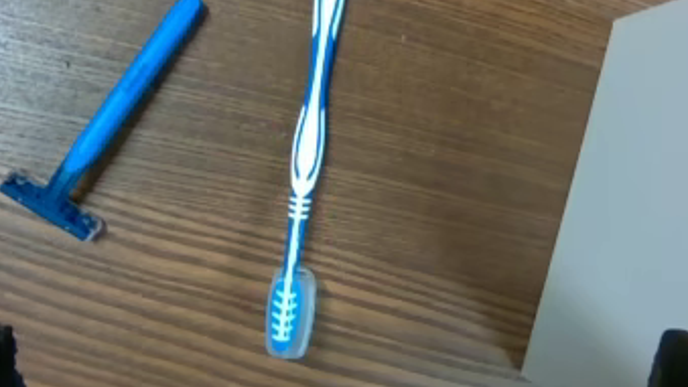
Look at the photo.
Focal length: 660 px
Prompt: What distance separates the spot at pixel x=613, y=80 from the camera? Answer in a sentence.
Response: The distance between the camera and the spot at pixel x=613, y=80 comes out to 307 millimeters.

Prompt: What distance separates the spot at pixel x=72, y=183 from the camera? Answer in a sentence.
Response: The distance between the camera and the spot at pixel x=72, y=183 comes out to 263 millimeters.

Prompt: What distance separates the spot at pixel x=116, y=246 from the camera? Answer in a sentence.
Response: The distance between the camera and the spot at pixel x=116, y=246 comes out to 283 millimeters.

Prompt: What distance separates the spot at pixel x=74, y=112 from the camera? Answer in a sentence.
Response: The distance between the camera and the spot at pixel x=74, y=112 comes out to 276 millimeters.

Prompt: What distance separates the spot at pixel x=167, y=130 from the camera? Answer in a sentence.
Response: The distance between the camera and the spot at pixel x=167, y=130 comes out to 284 millimeters.

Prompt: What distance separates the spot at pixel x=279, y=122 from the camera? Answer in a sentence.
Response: The distance between the camera and the spot at pixel x=279, y=122 comes out to 294 millimeters.

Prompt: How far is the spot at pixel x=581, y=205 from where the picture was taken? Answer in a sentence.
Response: The distance between the camera and the spot at pixel x=581, y=205 comes out to 313 millimeters.

